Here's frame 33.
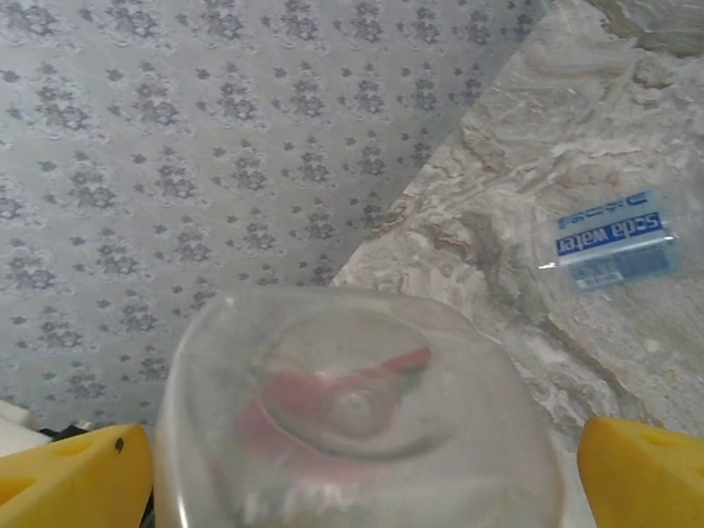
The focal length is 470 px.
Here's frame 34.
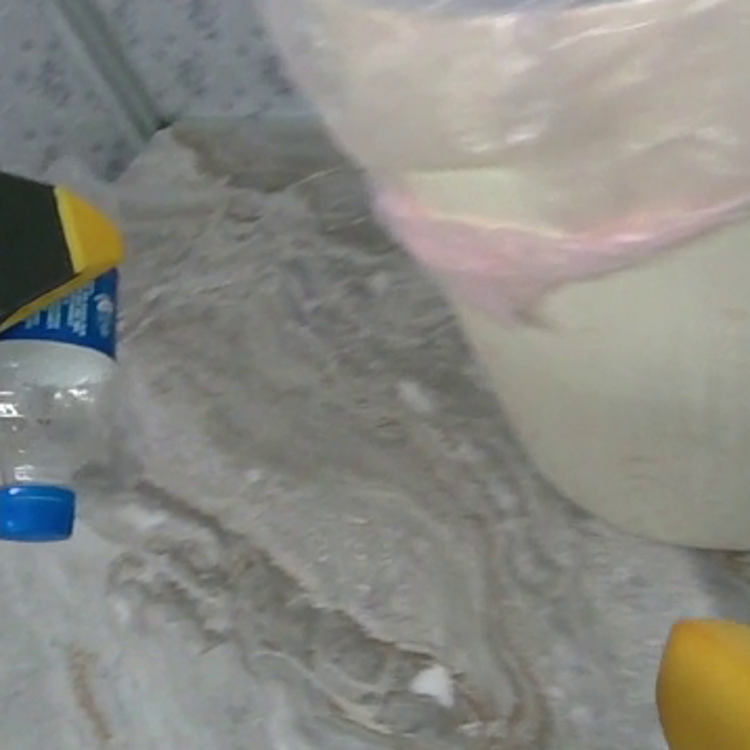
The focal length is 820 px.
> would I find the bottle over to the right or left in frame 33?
right
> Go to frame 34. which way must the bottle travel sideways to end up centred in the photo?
right
